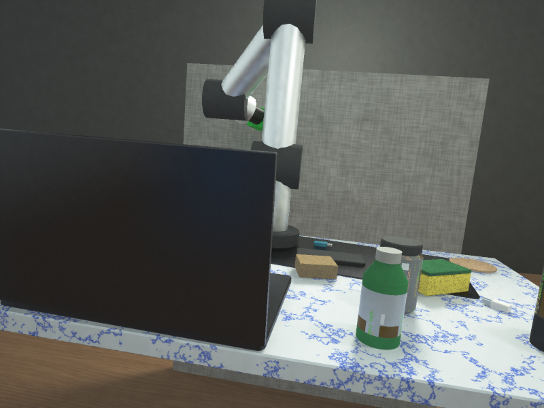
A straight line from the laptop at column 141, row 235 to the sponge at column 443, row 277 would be 19.5 inches long.
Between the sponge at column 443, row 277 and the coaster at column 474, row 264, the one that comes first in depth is the sponge.
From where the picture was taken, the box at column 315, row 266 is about 26.1 inches away.
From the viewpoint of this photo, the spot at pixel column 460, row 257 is 36.0 inches away.
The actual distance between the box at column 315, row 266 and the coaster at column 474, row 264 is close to 16.1 inches.
